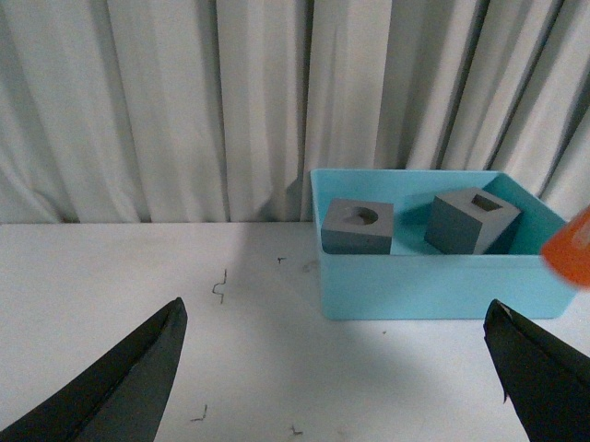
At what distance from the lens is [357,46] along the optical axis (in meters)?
0.47

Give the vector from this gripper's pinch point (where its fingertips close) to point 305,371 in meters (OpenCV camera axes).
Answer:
(0.002, 0.130, 0.282)

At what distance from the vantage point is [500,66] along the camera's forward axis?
0.51 m

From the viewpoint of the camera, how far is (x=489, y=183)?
600mm

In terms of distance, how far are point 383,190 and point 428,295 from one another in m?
0.23

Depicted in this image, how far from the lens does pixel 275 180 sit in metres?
0.60

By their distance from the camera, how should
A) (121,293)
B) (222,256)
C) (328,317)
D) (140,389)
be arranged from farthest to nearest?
(222,256)
(121,293)
(328,317)
(140,389)

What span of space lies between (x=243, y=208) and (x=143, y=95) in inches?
9.02

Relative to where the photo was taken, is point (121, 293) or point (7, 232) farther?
point (7, 232)

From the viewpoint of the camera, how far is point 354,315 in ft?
1.43

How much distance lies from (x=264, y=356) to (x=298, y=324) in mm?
60

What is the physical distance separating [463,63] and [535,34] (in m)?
0.09

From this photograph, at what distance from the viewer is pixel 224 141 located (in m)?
0.55

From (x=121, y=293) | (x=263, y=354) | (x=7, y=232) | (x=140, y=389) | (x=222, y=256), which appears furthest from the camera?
(x=7, y=232)

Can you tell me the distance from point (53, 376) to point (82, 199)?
0.31 metres

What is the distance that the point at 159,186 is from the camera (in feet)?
1.93

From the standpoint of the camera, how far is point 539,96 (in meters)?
0.53

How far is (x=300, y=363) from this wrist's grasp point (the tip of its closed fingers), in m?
0.32

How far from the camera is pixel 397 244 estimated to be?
585mm

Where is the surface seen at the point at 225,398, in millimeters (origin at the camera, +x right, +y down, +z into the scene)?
(-68, 167, 356)

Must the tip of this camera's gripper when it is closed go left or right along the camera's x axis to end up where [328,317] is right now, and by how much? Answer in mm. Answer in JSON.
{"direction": "right", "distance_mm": 31}

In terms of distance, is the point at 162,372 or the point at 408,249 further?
the point at 408,249

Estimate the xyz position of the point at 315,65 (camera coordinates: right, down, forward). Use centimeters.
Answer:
(2.8, -21.3, 48.6)

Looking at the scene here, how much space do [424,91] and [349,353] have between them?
0.38m

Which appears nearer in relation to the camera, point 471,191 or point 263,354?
point 263,354

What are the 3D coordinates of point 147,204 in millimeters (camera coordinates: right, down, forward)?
(-248, -36, 617)

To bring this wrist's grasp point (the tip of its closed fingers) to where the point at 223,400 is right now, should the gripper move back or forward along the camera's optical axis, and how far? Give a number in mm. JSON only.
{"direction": "forward", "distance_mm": 252}
